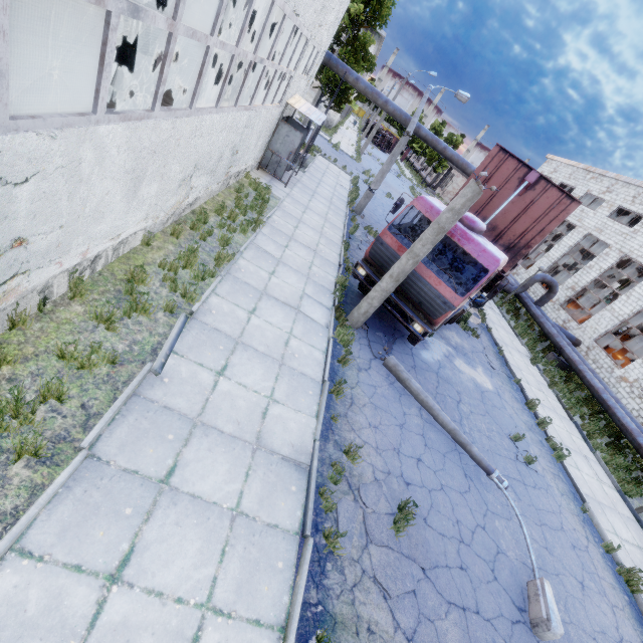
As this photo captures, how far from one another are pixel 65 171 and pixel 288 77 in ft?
36.5

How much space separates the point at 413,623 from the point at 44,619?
14.5 feet

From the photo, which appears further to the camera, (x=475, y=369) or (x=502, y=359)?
(x=502, y=359)

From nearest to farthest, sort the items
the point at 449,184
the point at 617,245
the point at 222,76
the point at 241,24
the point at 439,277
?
the point at 241,24 → the point at 222,76 → the point at 439,277 → the point at 617,245 → the point at 449,184

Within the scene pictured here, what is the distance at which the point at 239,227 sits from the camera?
9.43 meters

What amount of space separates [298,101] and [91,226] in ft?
39.0

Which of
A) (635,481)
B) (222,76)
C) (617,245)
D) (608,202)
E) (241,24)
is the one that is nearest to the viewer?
(241,24)

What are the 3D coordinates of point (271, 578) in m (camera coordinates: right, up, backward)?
(-0.62, -3.21, -4.02)

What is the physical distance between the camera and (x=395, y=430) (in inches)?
284

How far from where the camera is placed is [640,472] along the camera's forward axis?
549 inches

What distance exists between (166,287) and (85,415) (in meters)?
3.00

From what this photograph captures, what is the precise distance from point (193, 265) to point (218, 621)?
6039 mm

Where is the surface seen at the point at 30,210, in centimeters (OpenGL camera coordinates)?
(-330, 126, -365)

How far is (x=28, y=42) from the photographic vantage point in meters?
10.7

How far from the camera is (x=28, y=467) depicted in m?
3.52

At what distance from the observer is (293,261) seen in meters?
10.3

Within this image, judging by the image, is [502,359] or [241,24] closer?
[241,24]

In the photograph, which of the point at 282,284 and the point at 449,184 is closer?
the point at 282,284

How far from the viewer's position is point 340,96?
67.3 ft

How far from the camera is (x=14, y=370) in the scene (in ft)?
13.4

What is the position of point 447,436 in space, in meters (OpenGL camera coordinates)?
(3.19, -2.91, -8.13)

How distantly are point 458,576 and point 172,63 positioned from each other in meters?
22.8

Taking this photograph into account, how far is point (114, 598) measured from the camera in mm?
3189
